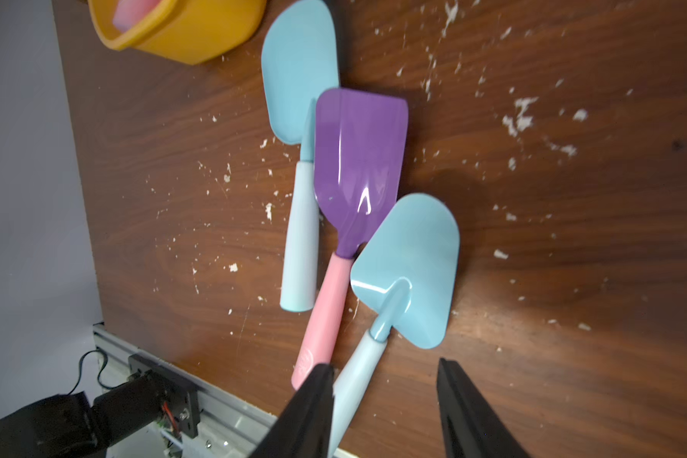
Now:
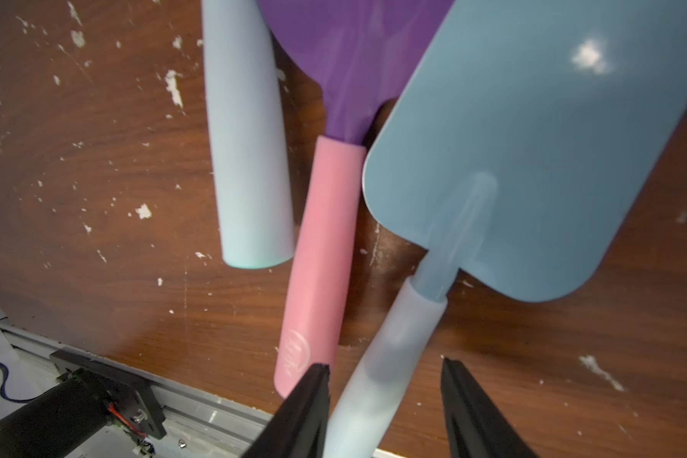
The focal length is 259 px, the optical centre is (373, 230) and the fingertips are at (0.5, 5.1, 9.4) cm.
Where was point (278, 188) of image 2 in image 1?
[311, 274]
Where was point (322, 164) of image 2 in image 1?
[333, 265]
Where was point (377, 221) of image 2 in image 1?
[356, 296]
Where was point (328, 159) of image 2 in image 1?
[336, 264]
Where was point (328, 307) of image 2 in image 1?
[326, 338]
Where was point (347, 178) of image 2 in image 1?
[344, 274]
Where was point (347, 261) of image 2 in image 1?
[340, 315]
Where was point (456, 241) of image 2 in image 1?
[391, 311]
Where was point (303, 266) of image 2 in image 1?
[317, 314]
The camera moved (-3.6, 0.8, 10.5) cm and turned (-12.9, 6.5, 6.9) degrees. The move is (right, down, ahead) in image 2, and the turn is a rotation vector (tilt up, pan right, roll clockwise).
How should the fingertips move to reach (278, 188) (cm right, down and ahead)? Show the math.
Same point in image 1: (311, 274)
Lens distortion: small, but non-square pixels can throw off triangulation
Depth ≈ 9.8 cm
Right of the camera = (x − centre x) × depth / focal length = (278 − 373) × 9.8 / 259 = -3.6 cm
Down from the camera = (y − centre y) × depth / focal length = (188 − 230) × 9.8 / 259 = -1.6 cm
Offset = (right, down, depth) − fingertips = (-3.6, -1.6, 9.8) − (0.5, 5.1, 9.4) = (-4.1, -6.7, 0.4) cm
Between the fingers? no
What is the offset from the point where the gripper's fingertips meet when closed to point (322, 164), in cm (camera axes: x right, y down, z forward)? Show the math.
Same point in image 1: (333, 265)
Lens distortion: small, but non-square pixels can throw off triangulation
Depth ≈ 9.3 cm
Right of the camera ≈ -1.8 cm
Down from the camera ≈ -2.2 cm
Offset = (right, down, depth) − fingertips = (-1.8, -2.2, 9.3) − (0.5, 5.1, 9.4) = (-2.3, -7.3, -0.1) cm
Between the fingers? no
